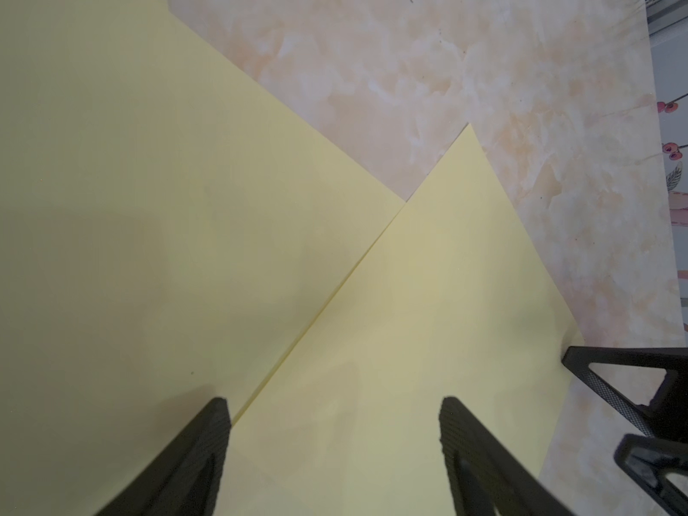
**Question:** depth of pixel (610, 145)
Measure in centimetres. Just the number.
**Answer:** 28.9

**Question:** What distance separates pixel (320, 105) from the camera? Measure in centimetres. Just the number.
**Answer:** 12.7

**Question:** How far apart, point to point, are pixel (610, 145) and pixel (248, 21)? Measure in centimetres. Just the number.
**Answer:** 34.9

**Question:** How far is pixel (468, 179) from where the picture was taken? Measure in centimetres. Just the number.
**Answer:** 17.7

